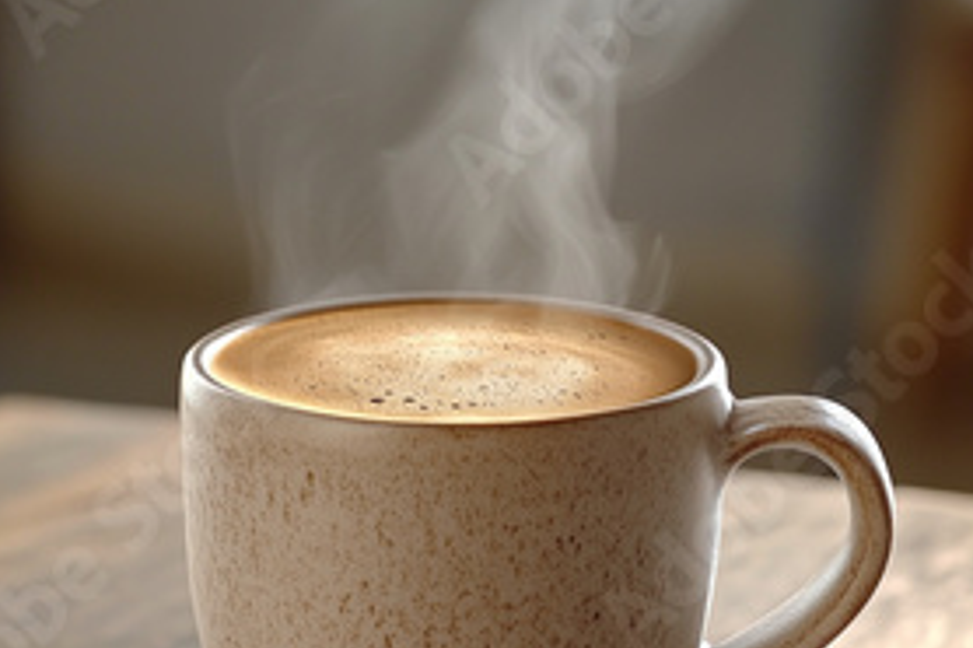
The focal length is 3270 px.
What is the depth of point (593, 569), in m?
0.528
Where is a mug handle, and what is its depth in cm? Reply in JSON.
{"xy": [817, 597], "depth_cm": 55.8}
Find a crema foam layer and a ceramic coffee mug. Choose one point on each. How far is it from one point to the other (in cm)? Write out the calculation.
Crema foam layer: pixel (453, 362), depth ~ 57.0 cm
Ceramic coffee mug: pixel (484, 558), depth ~ 52.5 cm
Difference in the image plane ~ 3.3 cm
Depth difference = 57.0 - 52.5 = 4.5 cm
Straight-line distance = sqrt(difference in the image plane**2 + depth difference**2) = sqrt(3.3**2 + 4.5**2) = 5.6 cm
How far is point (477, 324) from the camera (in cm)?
58.5
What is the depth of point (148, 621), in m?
0.678
